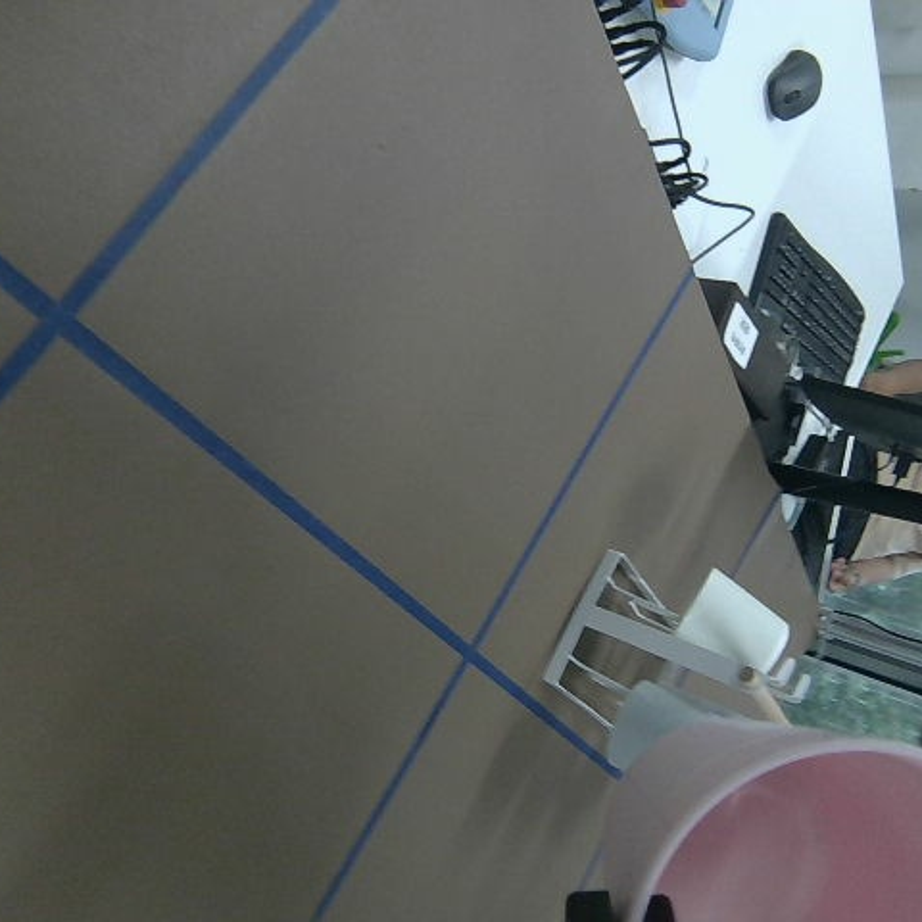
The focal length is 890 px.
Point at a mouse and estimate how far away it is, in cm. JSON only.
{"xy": [792, 87], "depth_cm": 106.8}
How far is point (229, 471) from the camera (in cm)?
46.3
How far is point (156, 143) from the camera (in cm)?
39.4
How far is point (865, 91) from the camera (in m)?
1.319
